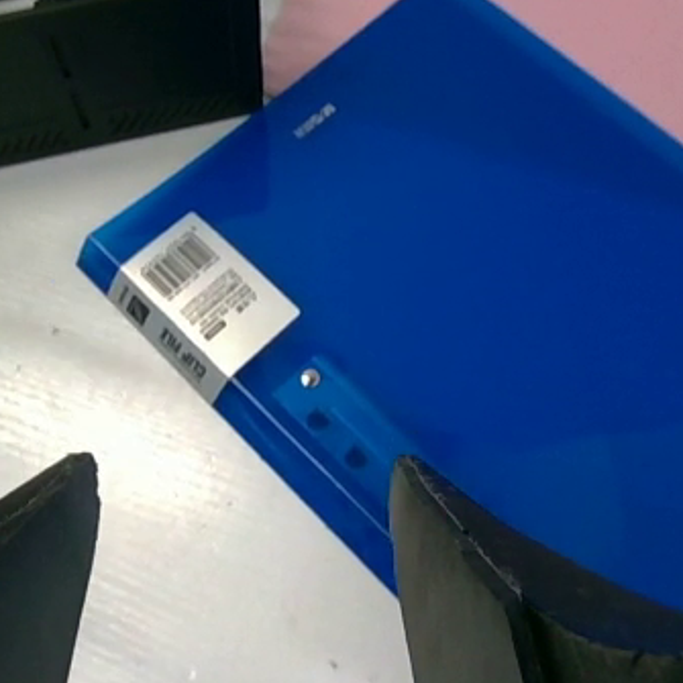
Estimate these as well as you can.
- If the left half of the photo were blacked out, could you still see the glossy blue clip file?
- yes
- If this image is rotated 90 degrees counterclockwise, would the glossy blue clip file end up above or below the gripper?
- above
